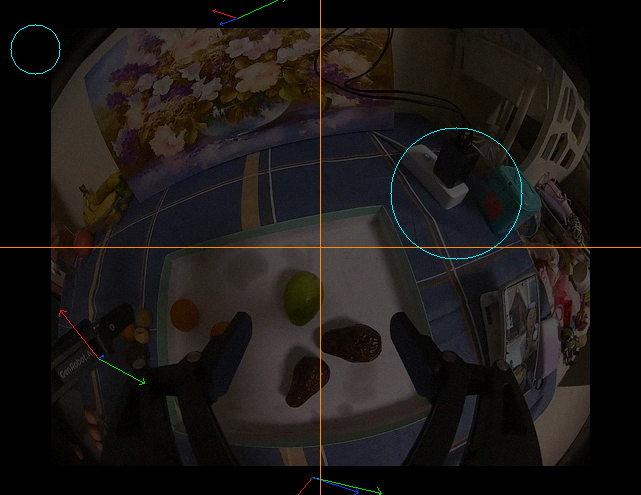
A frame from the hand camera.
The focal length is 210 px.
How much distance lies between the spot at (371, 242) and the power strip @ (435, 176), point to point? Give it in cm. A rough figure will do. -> approximately 14 cm
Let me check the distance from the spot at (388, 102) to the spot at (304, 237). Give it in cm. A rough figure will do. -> approximately 31 cm
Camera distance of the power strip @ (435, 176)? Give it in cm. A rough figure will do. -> approximately 25 cm
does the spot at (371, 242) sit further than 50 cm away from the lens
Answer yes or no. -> no
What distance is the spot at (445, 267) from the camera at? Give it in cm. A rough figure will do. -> approximately 21 cm
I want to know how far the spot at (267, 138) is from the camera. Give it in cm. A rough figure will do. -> approximately 32 cm
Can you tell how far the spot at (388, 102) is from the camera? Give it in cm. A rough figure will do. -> approximately 29 cm
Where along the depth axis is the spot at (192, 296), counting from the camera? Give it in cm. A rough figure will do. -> approximately 22 cm
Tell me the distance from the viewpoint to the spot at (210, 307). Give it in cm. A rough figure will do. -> approximately 22 cm
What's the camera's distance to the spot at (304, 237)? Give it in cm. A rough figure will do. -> approximately 25 cm
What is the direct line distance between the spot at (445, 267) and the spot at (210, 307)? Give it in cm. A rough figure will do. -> approximately 29 cm
